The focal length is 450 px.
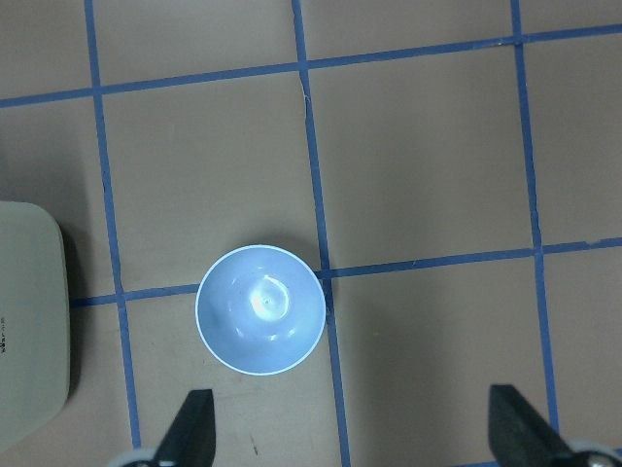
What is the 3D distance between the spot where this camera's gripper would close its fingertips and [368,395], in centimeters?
38.2

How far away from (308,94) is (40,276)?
34.6 cm

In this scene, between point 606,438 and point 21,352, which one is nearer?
point 21,352

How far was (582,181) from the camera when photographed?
0.508 metres

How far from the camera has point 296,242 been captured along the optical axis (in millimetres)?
519

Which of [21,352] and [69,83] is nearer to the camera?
[21,352]

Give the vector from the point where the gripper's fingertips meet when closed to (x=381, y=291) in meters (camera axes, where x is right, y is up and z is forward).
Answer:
(0.065, -0.007, 0.356)

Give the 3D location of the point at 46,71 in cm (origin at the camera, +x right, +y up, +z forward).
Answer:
(-31.0, 19.0, 52.2)

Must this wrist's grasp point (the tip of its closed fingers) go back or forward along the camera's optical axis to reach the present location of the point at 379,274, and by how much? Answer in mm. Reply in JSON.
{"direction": "forward", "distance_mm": 356}

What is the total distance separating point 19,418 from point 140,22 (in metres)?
0.435

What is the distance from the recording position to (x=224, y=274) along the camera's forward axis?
19.57 inches

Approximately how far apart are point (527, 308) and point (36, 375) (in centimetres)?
52.5

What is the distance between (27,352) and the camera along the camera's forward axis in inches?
17.20

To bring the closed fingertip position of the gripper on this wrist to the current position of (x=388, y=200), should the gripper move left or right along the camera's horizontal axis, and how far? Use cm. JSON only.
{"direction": "right", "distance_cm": 7.3}

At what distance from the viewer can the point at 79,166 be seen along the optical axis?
0.522 m

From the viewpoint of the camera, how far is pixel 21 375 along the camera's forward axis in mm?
428

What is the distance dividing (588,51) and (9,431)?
0.711 m

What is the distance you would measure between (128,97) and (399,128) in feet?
1.029

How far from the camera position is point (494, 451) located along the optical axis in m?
0.142

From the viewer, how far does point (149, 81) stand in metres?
0.519

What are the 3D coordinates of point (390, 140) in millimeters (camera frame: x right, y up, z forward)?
(87, 108, 513)

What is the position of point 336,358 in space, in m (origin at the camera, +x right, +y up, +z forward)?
(0.027, -0.142, 0.519)

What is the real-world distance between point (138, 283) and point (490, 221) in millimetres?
410

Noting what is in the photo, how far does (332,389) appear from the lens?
519mm
